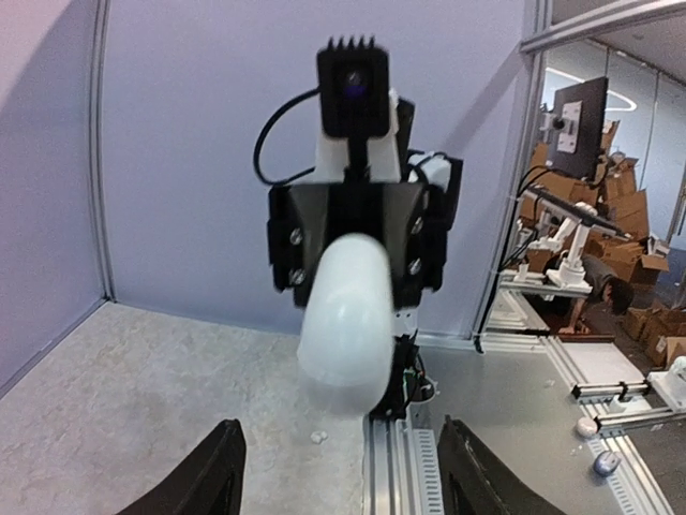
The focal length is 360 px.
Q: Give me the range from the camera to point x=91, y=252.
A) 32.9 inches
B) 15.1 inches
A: A
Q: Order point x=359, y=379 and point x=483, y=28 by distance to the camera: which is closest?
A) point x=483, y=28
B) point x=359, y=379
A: B
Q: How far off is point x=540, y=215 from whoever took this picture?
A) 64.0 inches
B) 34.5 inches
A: B
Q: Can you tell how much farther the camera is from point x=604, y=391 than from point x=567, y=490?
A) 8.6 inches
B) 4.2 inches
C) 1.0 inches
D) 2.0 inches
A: A
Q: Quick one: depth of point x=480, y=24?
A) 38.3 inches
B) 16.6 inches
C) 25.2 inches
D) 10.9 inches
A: C
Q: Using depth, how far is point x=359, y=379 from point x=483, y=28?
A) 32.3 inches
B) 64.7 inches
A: A
